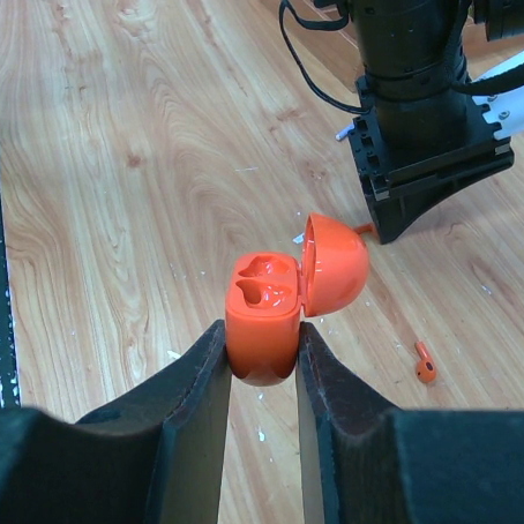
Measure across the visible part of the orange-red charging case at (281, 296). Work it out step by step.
Actual size ≈ 4.8 cm
Edges: (229, 358), (343, 224)
Size in pixels = sqrt((343 - 229)^2 + (358 - 224)^2) = 176 px
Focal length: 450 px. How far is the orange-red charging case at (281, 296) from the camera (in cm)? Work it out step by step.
Depth = focal length * actual size / size in pixels = 450 * 4.8 / 176 = 12.3 cm
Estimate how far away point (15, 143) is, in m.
0.417
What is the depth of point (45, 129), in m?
0.432
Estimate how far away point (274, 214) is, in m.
0.395
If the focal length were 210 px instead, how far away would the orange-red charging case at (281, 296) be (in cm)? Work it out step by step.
Depth = focal length * actual size / size in pixels = 210 * 4.8 / 176 = 5.7 cm
